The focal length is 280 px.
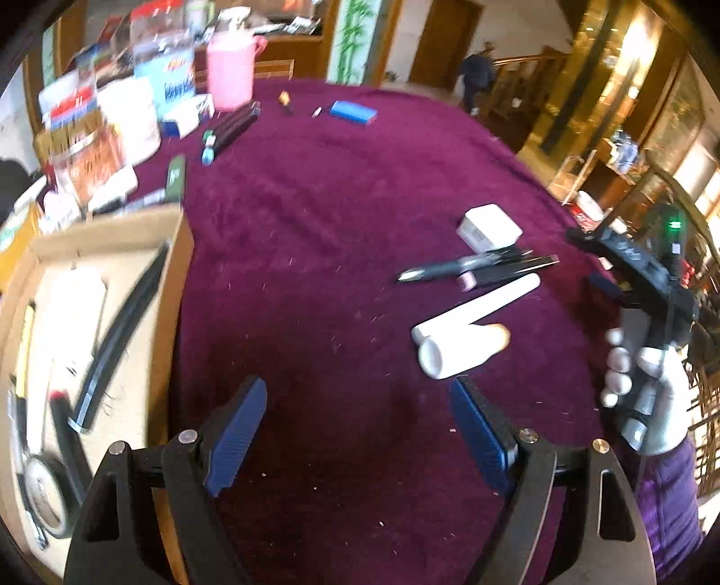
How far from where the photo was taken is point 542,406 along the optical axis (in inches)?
6.48

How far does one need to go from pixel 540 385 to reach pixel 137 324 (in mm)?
290

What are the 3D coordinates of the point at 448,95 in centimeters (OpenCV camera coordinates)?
(152.0, -349.7, 351.6)

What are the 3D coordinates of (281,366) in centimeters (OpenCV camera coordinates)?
(-4.4, 3.7, 15.3)

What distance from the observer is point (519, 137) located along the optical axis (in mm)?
2179

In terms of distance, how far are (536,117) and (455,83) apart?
2.206 m

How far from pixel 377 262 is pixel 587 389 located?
0.739ft

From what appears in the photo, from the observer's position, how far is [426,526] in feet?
0.373

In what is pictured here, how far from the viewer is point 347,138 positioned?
321 mm

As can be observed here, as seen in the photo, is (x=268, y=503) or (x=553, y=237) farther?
(x=553, y=237)

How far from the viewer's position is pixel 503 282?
8.44 inches

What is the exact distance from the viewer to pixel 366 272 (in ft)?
0.662

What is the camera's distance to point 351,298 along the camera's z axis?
18.7 cm

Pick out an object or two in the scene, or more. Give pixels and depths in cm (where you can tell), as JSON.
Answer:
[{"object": "dark pen", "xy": [446, 268], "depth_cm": 20.0}, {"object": "pink basket", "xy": [230, 72]}, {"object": "white box", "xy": [489, 226], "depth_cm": 22.8}, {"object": "cardboard box", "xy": [176, 279], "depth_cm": 14.5}, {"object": "orange cap", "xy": [501, 337], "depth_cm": 17.5}, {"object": "blue case", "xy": [353, 113], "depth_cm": 35.4}]

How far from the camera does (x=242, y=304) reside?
0.168 metres

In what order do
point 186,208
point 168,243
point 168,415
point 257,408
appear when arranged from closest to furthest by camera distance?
point 257,408 → point 168,415 → point 168,243 → point 186,208

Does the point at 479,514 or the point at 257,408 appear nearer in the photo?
the point at 257,408

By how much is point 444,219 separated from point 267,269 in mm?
176
